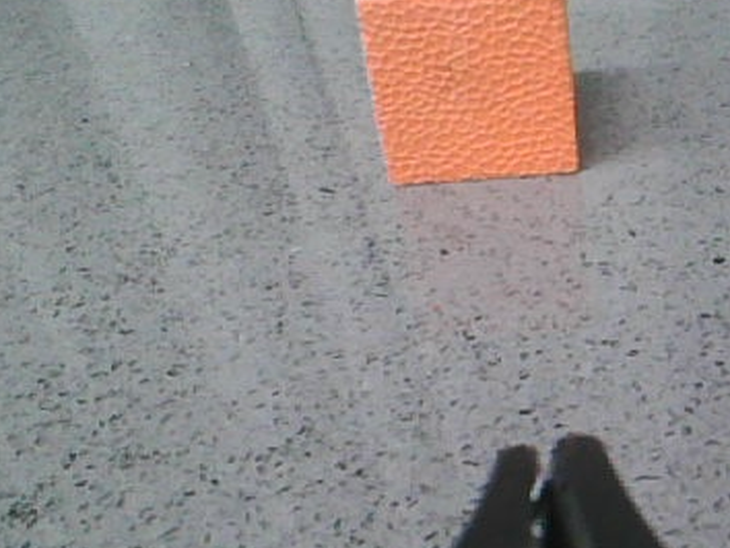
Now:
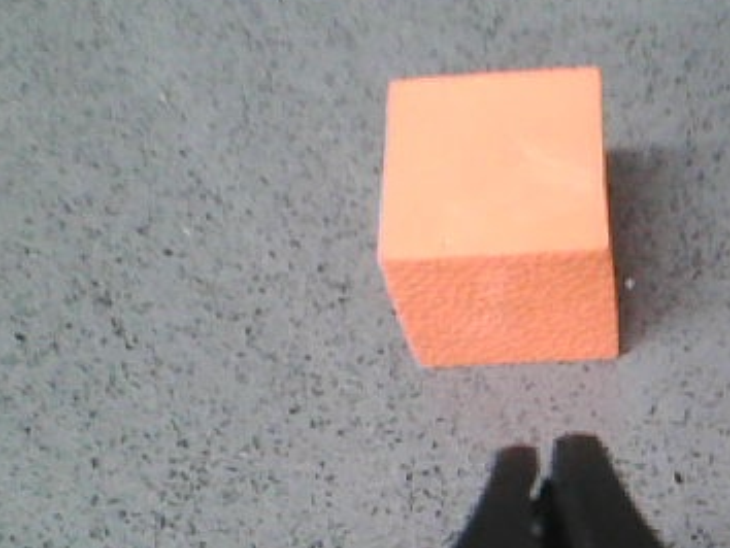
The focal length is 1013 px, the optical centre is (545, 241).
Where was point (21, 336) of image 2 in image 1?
[22, 184]
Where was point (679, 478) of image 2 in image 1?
[633, 234]
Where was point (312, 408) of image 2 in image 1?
[285, 211]
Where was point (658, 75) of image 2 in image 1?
[625, 34]
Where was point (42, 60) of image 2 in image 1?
[86, 51]
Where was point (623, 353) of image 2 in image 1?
[582, 168]
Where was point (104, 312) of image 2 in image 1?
[103, 168]
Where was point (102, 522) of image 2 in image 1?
[67, 279]
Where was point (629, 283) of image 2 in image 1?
[592, 135]
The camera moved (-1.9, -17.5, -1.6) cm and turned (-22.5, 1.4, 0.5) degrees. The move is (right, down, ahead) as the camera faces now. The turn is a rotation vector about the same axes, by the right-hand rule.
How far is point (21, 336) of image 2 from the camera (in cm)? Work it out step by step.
Same point in image 1: (22, 184)
Lens distortion: small
Without the rotation = (22, 184) rotated by (22.5, -1.4, -0.5) degrees = (-71, -245)
Disparity in y = -245 - 336 = -581 px
Pixels from centre = -245 - 241 = -486 px
Depth = (focal length * move down - pixels from centre * move ahead) / disparity = (1013 * (-17.5) - (-486) * (-1.6)) / (-581) = (-17727.5 - 777.6) / (-581) = -18505.1 / (-581) = 31.9 cm
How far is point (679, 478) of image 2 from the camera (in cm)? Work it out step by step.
Same point in image 1: (633, 234)
Lens distortion: small
Without the rotation = (633, 234) rotated by (22.5, -1.4, -0.5) degrees = (612, -187)
Disparity in y = -187 - 478 = -665 px
Pixels from centre = -187 - 241 = -428 px
Depth = (focal length * move down - pixels from centre * move ahead) / disparity = (1013 * (-17.5) - (-428) * (-1.6)) / (-665) = (-17727.5 - 684.8) / (-665) = -18412.3 / (-665) = 27.7 cm
